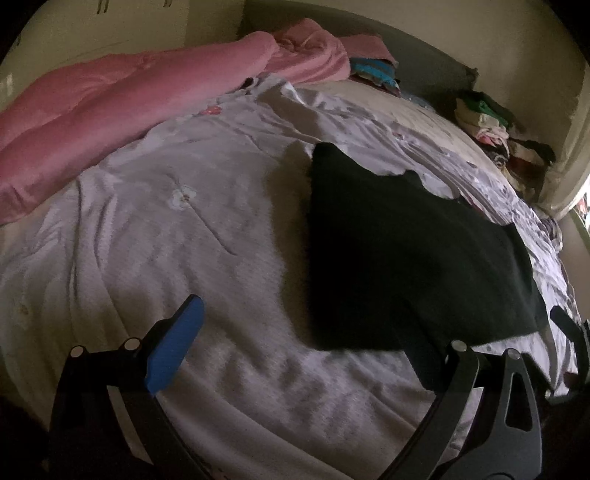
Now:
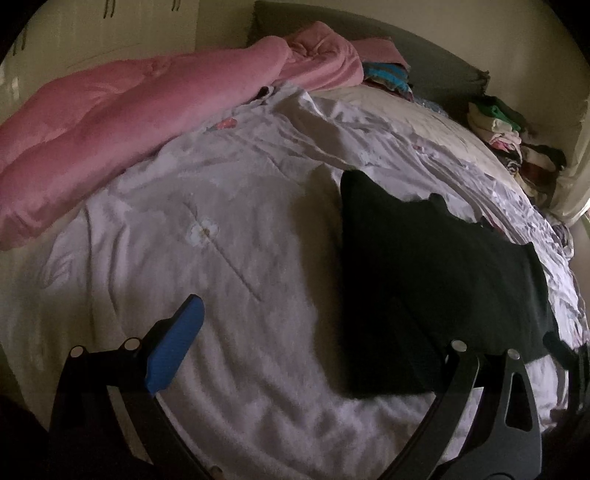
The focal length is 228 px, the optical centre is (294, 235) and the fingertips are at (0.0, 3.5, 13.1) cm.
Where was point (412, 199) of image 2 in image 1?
[385, 174]
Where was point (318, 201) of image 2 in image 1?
[291, 172]
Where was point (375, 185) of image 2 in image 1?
[346, 157]
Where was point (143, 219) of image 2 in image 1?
[130, 188]
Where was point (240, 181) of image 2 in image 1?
[220, 156]
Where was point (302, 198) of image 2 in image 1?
[276, 169]
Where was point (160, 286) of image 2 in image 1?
[141, 243]
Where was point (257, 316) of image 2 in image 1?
[226, 266]
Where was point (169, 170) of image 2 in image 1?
[155, 148]
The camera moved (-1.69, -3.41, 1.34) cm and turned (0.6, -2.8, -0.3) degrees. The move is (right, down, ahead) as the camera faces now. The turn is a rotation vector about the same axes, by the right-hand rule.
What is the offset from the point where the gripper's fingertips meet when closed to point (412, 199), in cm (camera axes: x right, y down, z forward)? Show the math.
In image 1: (385, 174)
Lens distortion: too large to triangulate
Depth by eye: about 29.0 cm
Right of the camera: about 16.6 cm
Down from the camera: about -5.0 cm
Offset = (right, down, depth) - fingertips = (16.6, -5.0, 29.0) - (0.0, 3.5, 13.1) = (16.6, -8.5, 15.9) cm
Would the fingertips close on that exact spot? no
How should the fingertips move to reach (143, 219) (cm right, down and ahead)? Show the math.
In image 1: (130, 188)
Lens distortion: too large to triangulate
Depth by eye: about 19.9 cm
Right of the camera: about -15.7 cm
Down from the camera: about -1.7 cm
Offset = (right, down, depth) - fingertips = (-15.7, -1.7, 19.9) - (0.0, 3.5, 13.1) = (-15.7, -5.2, 6.8) cm
Would the fingertips close on that exact spot? no
